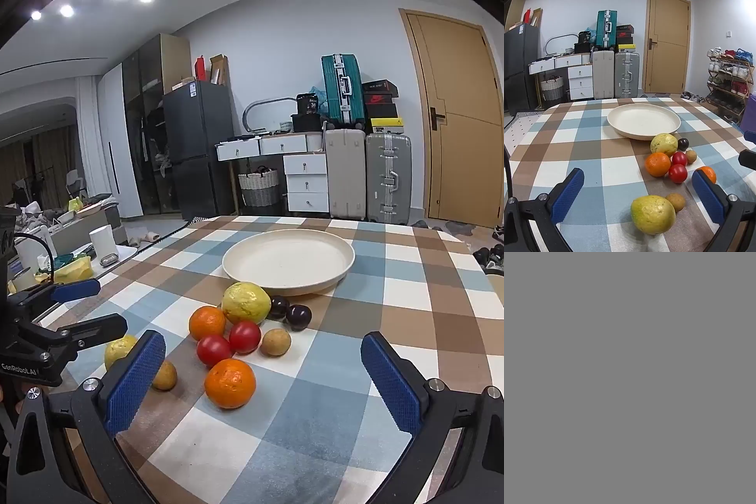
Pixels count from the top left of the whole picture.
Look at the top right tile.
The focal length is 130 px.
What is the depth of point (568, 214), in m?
0.148
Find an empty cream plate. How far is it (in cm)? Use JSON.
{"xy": [644, 117], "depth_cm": 44.1}
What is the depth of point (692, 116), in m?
0.503
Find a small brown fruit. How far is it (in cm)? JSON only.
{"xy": [691, 155], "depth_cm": 25.1}
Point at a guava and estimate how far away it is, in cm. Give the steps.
Pixel: (663, 145)
Edges: (651, 141), (677, 147)
Apparent size = √((677 - 651)² + (147 - 141)²) = 27 px
True size ≈ 5.3 cm
Distance from the camera = focal length × true size / apparent size = 130 × 5.3 / 27 = 25.5 cm
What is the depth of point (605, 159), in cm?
26.5
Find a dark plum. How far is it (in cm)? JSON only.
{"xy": [683, 144], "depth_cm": 29.0}
